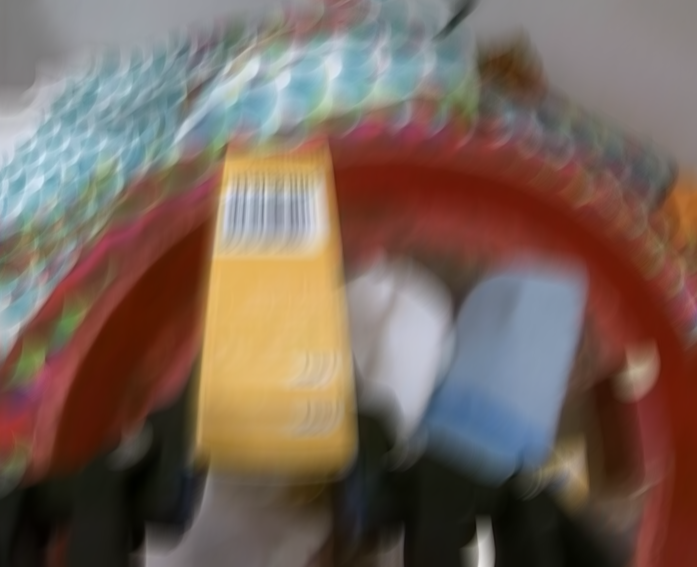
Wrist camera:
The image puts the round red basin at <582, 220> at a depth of 21.7 centimetres.
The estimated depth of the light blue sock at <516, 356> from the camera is 15.4 centimetres.
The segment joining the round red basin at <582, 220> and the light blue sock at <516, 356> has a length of 11.3 centimetres.
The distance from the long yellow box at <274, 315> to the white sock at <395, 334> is 6.4 centimetres.
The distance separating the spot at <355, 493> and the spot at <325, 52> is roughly 27.3 centimetres.
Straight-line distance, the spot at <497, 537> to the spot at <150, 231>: 15.7 centimetres.
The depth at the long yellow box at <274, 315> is 9.1 centimetres.
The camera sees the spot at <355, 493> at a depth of 7.3 centimetres.
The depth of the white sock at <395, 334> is 14.5 centimetres.
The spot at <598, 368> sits 21.0 centimetres from the camera.
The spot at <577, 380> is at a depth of 20.4 centimetres.
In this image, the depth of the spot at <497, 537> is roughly 6.8 centimetres.
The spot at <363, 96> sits 25.6 centimetres from the camera.
